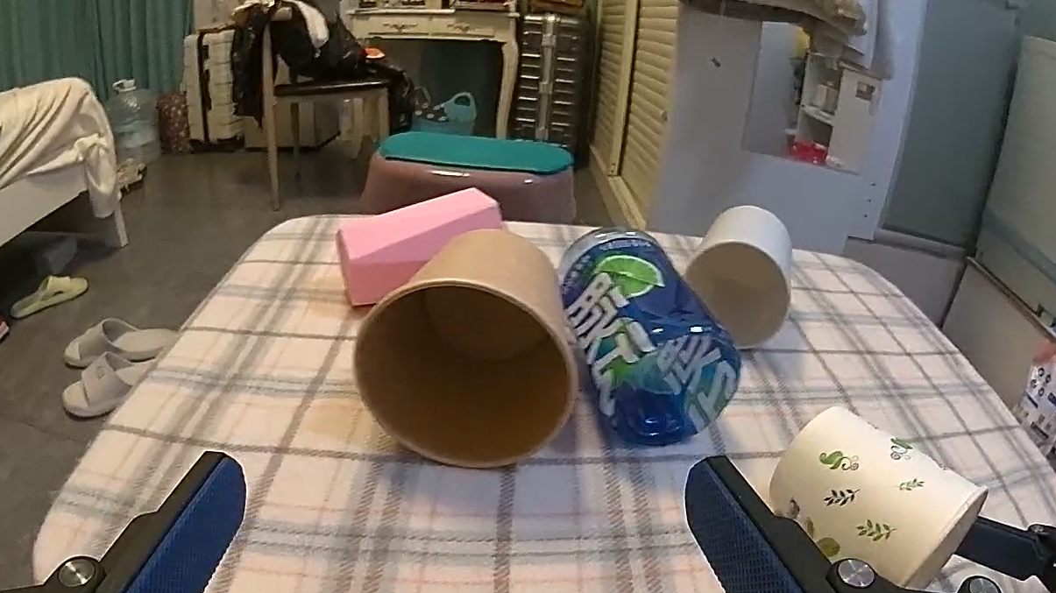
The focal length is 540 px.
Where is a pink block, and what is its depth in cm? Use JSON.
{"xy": [414, 241], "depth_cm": 31.9}
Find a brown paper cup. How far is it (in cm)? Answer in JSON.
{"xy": [467, 355], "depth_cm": 28.9}
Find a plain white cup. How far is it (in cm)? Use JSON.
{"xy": [743, 276], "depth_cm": 29.1}
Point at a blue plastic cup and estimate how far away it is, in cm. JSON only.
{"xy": [647, 337], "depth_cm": 21.5}
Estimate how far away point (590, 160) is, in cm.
242.7
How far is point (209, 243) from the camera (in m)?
1.605
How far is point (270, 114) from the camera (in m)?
1.682
